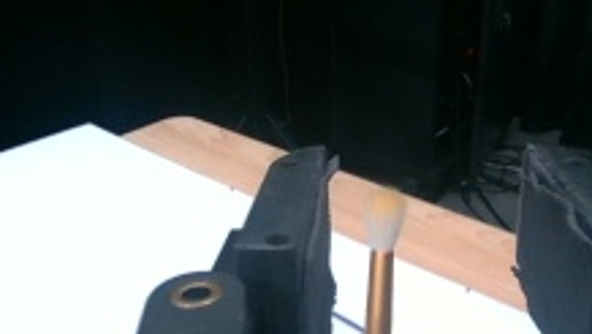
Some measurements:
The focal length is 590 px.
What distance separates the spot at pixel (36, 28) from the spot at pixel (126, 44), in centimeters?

19.0 centimeters.

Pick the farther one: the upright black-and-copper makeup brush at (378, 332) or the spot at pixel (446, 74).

The spot at pixel (446, 74).

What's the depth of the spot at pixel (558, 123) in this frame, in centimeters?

205.2 centimeters.

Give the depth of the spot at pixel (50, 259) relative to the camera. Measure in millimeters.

392 millimeters.

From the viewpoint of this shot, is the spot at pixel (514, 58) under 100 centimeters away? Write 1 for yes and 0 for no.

0

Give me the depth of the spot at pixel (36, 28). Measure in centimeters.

115.7 centimeters.

